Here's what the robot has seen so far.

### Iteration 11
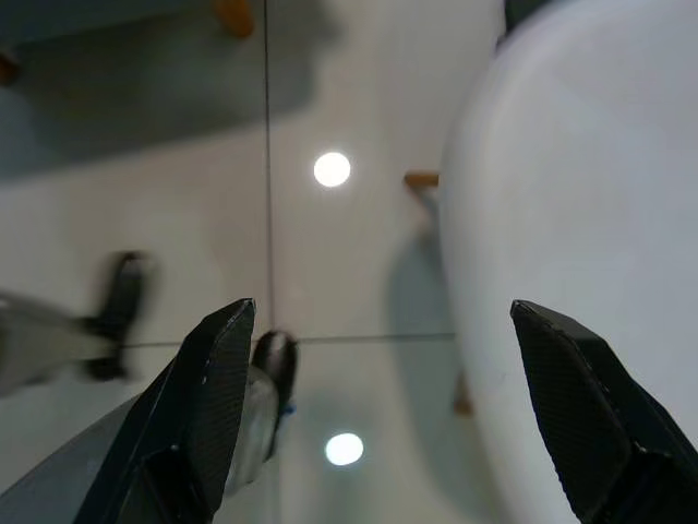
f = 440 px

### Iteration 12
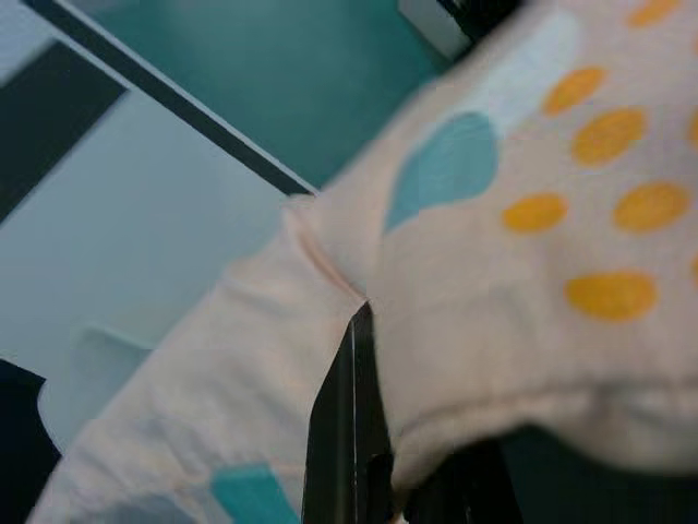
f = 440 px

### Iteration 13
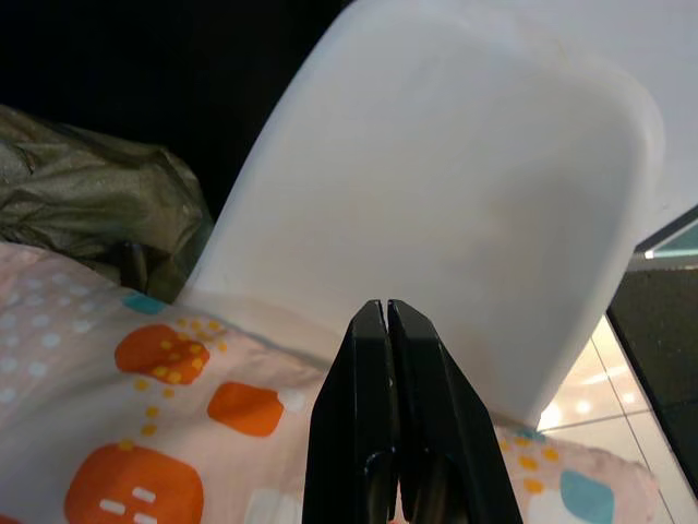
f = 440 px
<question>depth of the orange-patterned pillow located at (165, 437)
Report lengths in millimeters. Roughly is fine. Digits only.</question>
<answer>282</answer>
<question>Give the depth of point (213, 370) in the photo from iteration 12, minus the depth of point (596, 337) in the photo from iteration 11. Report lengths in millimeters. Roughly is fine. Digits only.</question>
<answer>59</answer>
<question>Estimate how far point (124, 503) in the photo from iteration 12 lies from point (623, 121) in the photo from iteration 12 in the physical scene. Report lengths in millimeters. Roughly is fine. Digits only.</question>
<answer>182</answer>
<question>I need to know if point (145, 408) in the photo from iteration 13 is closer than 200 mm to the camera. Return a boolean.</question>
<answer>false</answer>
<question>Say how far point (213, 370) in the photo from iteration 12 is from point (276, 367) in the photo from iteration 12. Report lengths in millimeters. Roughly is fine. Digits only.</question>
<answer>29</answer>
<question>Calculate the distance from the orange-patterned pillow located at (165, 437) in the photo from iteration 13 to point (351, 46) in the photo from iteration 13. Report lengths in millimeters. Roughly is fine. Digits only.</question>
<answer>287</answer>
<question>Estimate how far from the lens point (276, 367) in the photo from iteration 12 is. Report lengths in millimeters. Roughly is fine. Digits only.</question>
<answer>131</answer>
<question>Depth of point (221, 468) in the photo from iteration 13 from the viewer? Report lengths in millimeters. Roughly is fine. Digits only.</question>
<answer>280</answer>
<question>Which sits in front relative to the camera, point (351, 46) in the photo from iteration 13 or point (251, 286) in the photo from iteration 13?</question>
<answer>point (351, 46) in the photo from iteration 13</answer>
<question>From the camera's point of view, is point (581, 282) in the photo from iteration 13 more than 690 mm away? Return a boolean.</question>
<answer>false</answer>
